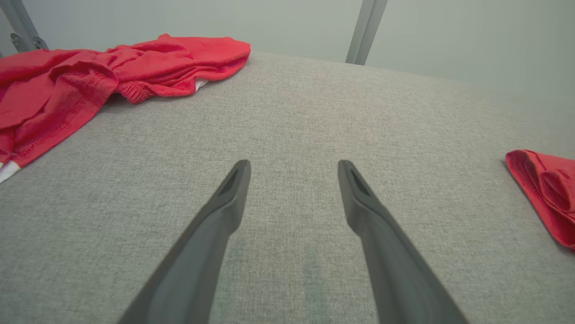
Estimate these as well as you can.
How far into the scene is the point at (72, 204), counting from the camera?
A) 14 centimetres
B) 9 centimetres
A) 14 centimetres

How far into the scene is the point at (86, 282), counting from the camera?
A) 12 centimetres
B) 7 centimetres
A) 12 centimetres

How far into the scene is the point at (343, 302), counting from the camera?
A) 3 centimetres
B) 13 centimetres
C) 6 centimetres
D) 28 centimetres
B) 13 centimetres

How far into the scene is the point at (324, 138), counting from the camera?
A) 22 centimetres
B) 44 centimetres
A) 22 centimetres

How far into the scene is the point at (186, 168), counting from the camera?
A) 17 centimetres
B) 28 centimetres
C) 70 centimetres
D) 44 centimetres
A) 17 centimetres

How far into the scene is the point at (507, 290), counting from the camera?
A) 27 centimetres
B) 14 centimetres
B) 14 centimetres

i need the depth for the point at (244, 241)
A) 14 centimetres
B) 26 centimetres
A) 14 centimetres

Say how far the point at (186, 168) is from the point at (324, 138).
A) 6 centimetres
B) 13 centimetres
B) 13 centimetres

